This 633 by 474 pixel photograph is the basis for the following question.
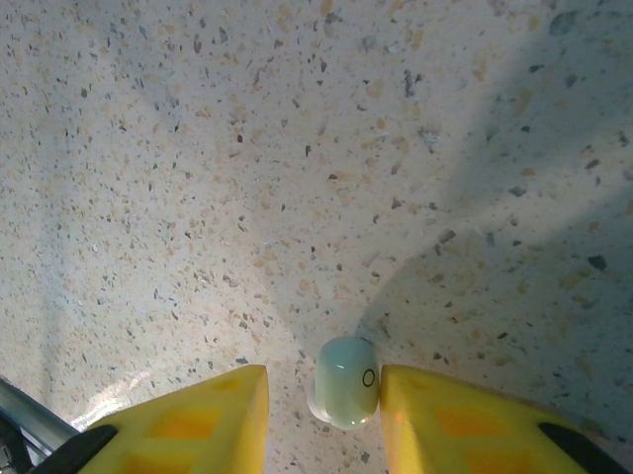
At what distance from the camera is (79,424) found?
235 millimetres

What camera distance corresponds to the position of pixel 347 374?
0.089 meters

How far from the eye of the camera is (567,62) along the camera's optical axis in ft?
0.201

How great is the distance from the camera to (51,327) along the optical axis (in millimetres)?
217

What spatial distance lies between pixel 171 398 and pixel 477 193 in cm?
7.0

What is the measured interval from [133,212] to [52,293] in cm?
10.3

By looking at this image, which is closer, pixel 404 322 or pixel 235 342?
pixel 404 322

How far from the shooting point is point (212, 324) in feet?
0.433

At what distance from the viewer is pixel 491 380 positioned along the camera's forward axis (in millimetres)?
82

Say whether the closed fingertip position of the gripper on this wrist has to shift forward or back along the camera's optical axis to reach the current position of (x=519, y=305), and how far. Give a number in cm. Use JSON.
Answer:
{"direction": "back", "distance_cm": 1.8}

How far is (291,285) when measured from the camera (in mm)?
107

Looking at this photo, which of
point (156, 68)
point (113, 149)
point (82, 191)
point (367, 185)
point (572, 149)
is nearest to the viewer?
point (572, 149)

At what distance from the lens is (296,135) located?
93mm

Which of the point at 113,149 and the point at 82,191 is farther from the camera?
the point at 82,191

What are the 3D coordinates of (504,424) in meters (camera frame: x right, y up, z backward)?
(0.031, -0.030, -0.063)

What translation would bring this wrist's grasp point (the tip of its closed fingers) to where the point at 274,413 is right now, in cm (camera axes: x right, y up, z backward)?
(-1.6, -2.2, -3.3)

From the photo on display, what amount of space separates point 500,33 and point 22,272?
259 millimetres

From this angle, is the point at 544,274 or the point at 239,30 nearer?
the point at 544,274

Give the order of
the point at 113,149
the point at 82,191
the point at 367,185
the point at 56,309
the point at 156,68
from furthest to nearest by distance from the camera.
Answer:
the point at 56,309
the point at 82,191
the point at 113,149
the point at 156,68
the point at 367,185

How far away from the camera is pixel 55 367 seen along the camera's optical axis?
232mm

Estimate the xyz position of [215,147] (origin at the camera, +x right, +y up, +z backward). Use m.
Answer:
(-0.029, 0.026, -0.109)

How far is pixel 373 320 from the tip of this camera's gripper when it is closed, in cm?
2.0

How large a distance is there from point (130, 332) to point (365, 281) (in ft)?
0.399

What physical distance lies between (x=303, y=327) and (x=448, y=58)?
0.245 ft

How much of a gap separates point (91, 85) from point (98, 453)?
0.410 ft

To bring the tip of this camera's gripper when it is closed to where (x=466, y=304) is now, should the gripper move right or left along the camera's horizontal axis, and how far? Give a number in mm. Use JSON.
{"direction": "right", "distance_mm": 30}

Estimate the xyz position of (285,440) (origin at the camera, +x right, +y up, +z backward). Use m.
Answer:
(-0.011, -0.066, -0.127)
